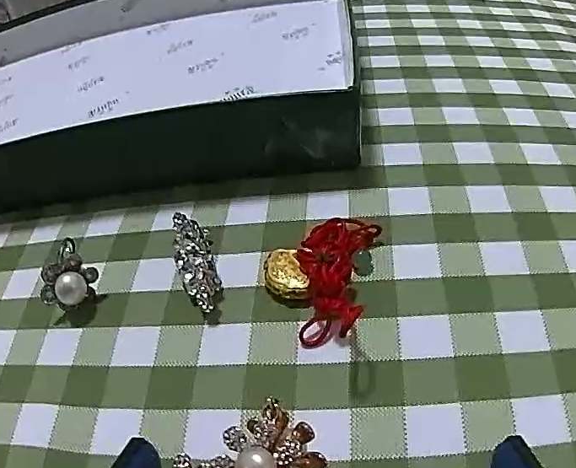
Prompt: Tell me the distance from the viewpoint to the point at (171, 285). I need it in m.
Response: Roughly 0.169m

Prompt: Which one's further back, the point at (51, 400) or the point at (491, 67)?
Response: The point at (491, 67)

Prompt: Say the depth of the point at (176, 382). I need it in m.
Response: Roughly 0.141m

Prompt: For the log: distance between the point at (51, 400) and the point at (176, 382) (m)?
Response: Roughly 0.042m

Prompt: Depth check: which is nearer the camera, the point at (184, 45) or the point at (335, 355)?
Response: The point at (335, 355)

Prompt: At what distance from the camera does the point at (100, 38) appear (m)?
Response: Roughly 0.358m

